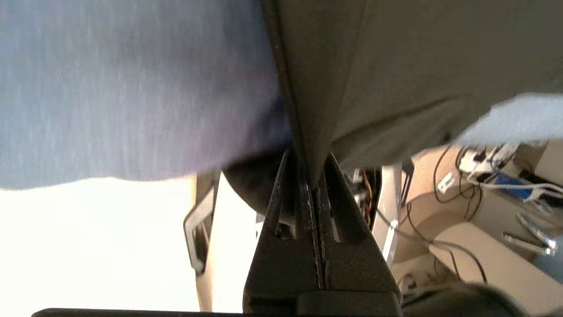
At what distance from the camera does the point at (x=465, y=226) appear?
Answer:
Along the camera's viewing axis, the point at (x=465, y=226) is 116.2 cm out.
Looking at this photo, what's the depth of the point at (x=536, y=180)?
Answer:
The distance between the lens and the point at (x=536, y=180) is 117.8 cm.
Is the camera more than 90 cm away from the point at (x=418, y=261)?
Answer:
yep
